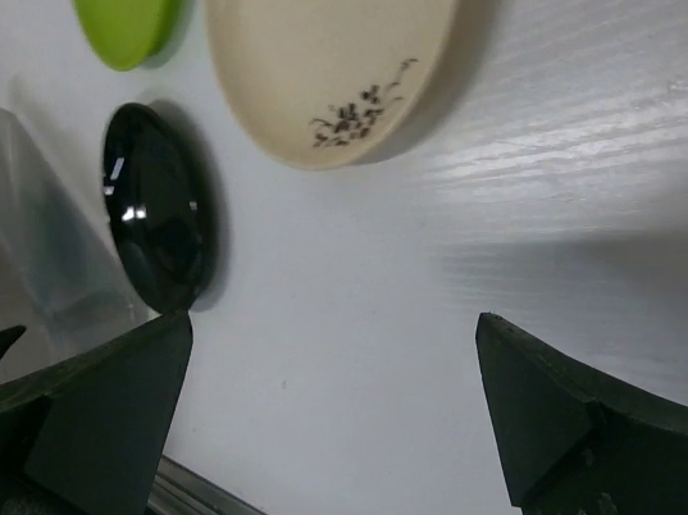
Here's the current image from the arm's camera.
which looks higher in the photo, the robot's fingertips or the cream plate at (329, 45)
The cream plate at (329, 45).
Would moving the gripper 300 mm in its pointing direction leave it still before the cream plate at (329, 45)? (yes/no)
No.
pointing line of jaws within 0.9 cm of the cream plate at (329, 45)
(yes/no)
No.
